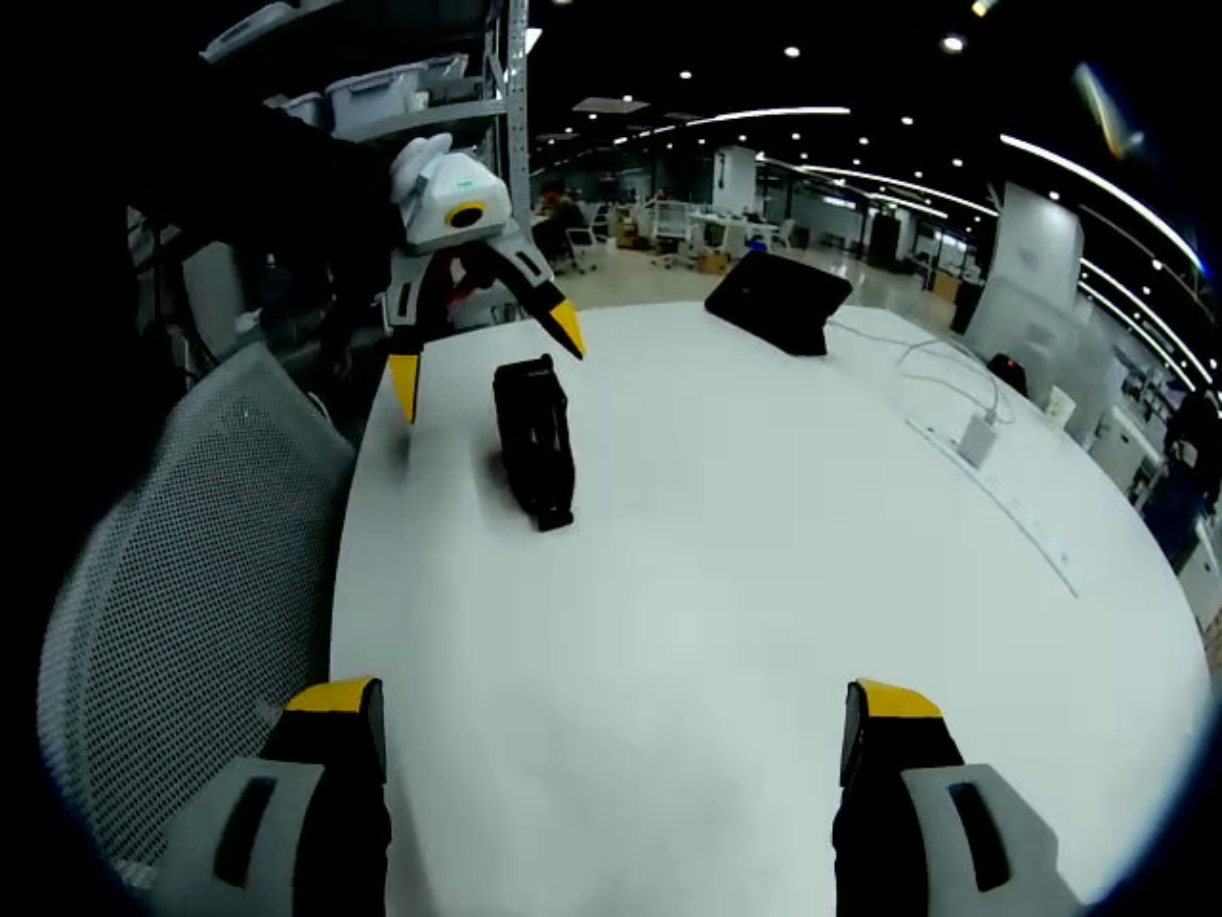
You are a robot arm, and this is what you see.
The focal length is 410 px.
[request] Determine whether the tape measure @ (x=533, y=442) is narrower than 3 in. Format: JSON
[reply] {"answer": true}
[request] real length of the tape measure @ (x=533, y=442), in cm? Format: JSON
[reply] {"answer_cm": 11.6}
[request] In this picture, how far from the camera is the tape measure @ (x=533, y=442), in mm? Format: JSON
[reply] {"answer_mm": 264}
